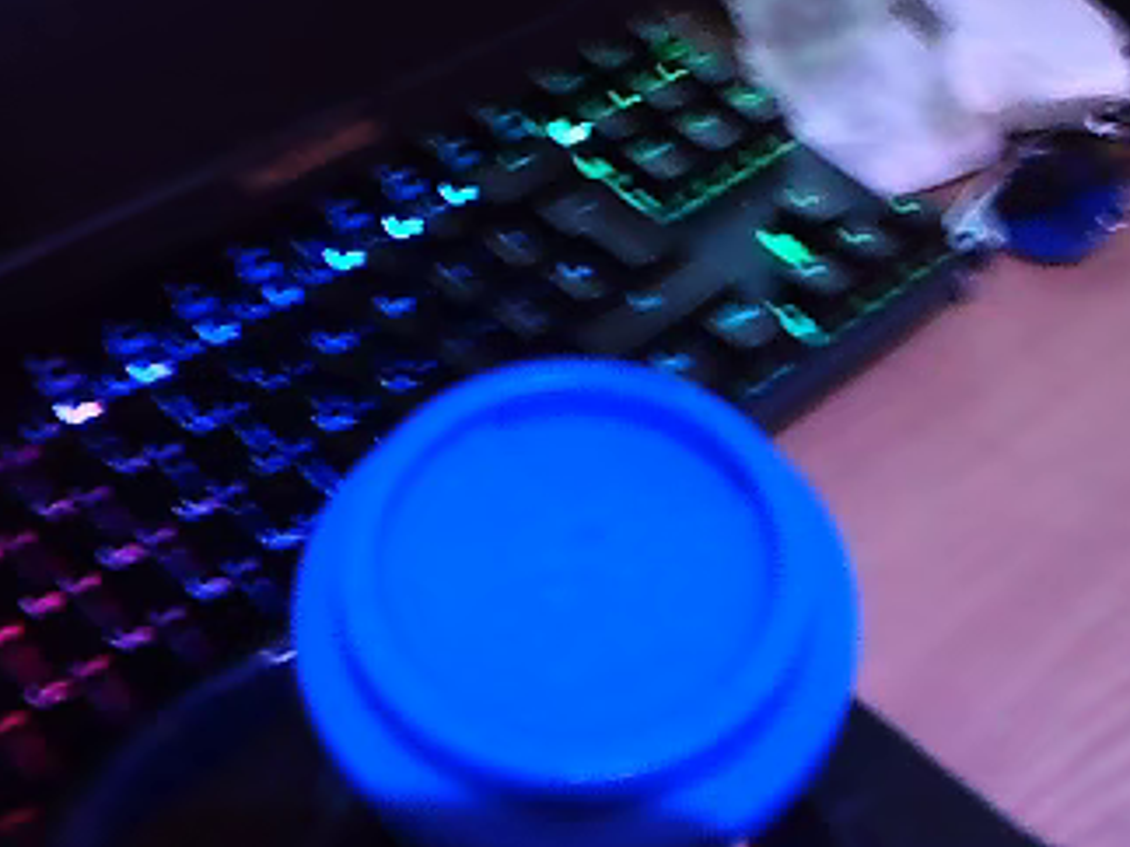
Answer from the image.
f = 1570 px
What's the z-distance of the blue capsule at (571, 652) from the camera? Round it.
10 cm.

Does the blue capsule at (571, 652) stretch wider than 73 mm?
No.

